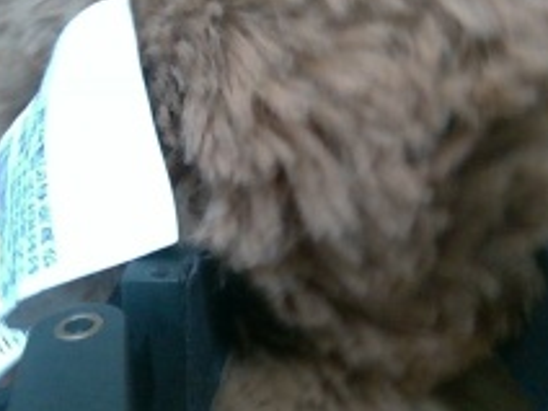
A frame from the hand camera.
the spot at column 275, row 308 distance to camera: 8.4 cm.
the spot at column 363, row 352 z-depth: 8.3 cm.
the spot at column 301, row 311 z-depth: 8.2 cm.
Distance (the spot at column 301, row 311, the spot at column 277, row 259): 0.8 cm.
depth of the spot at column 192, row 316: 7.6 cm.
